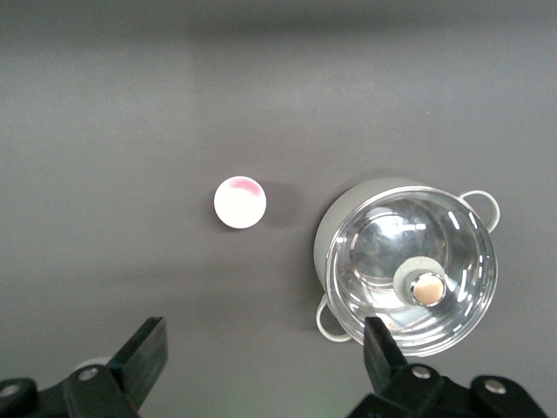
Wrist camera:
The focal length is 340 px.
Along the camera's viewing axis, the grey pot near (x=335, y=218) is 0.51m out.
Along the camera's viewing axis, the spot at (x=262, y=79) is 0.55m out.
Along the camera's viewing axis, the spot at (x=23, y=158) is 0.56m out.
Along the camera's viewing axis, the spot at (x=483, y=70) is 0.55m out.
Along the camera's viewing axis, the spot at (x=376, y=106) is 0.56m out.
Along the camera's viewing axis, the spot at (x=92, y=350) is 0.61m out.
